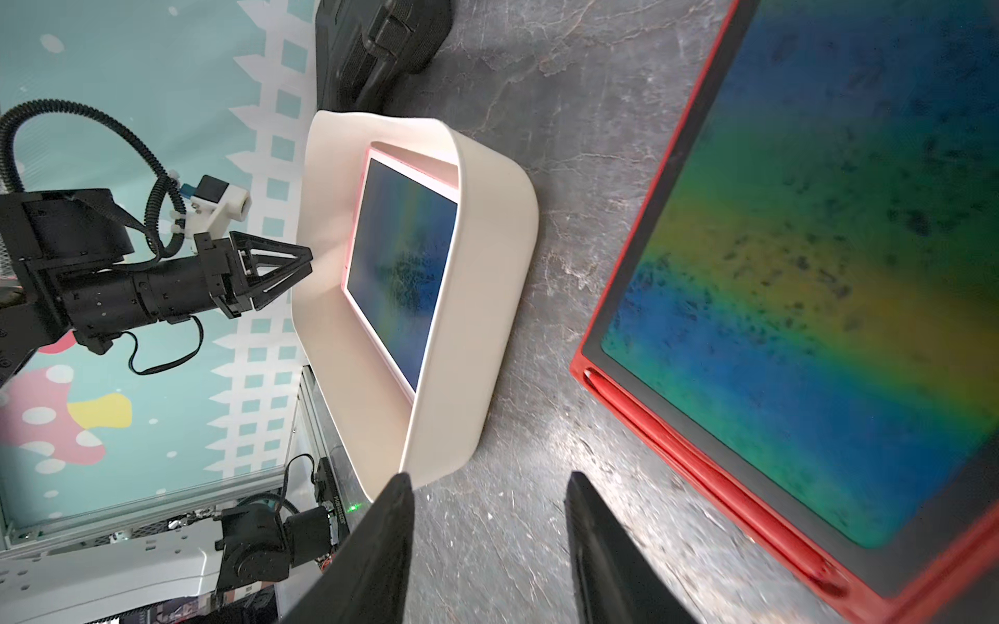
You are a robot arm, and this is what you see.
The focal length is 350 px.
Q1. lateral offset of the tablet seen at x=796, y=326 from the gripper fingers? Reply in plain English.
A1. Estimate: 118 millimetres right.

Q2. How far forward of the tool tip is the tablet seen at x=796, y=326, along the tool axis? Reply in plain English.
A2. Roughly 57 millimetres.

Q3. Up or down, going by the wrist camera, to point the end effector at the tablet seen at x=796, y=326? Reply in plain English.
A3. Up, as the camera sees it.

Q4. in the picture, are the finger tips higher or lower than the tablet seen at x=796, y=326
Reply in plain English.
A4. The finger tips are lower in the picture.

